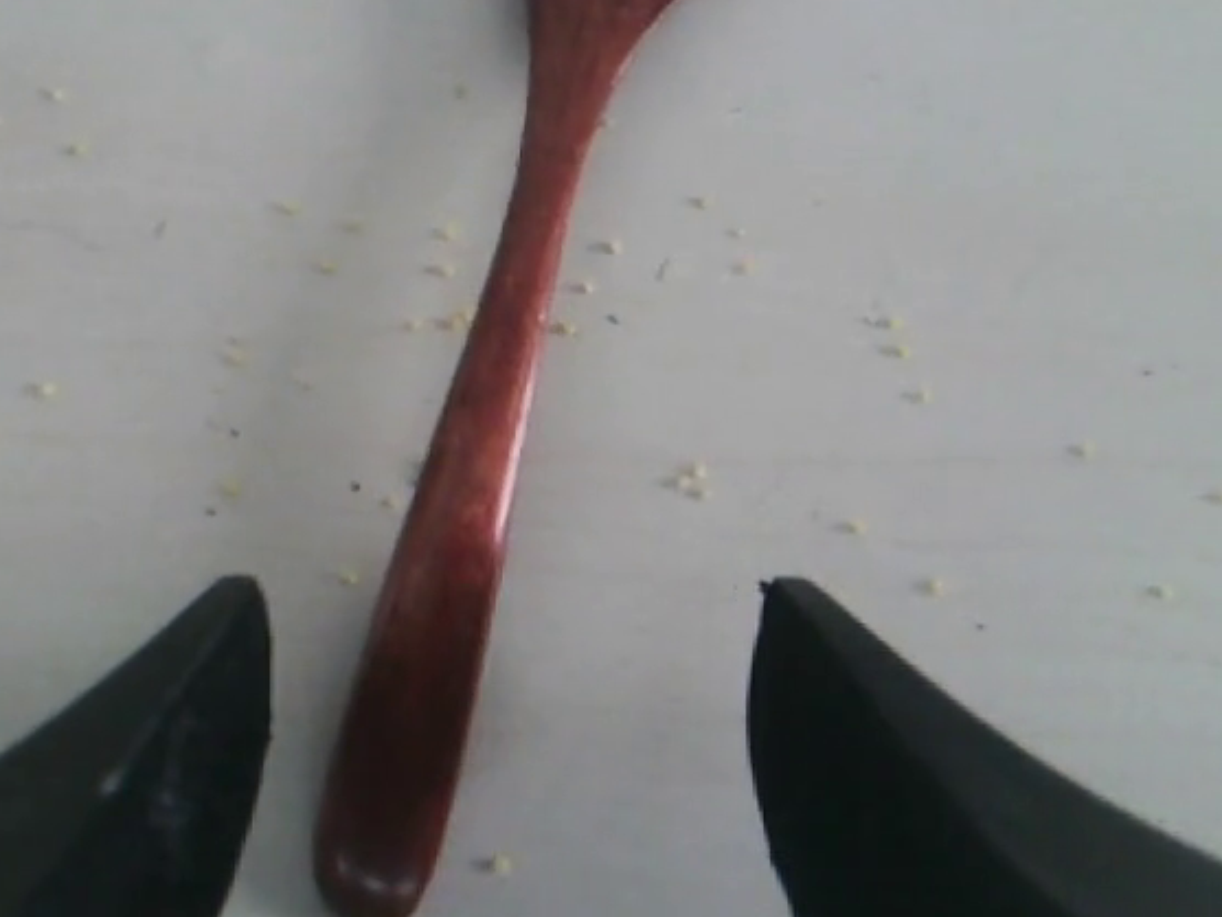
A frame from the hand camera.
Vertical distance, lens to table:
15.2 cm
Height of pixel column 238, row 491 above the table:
0.0 cm
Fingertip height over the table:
2.8 cm
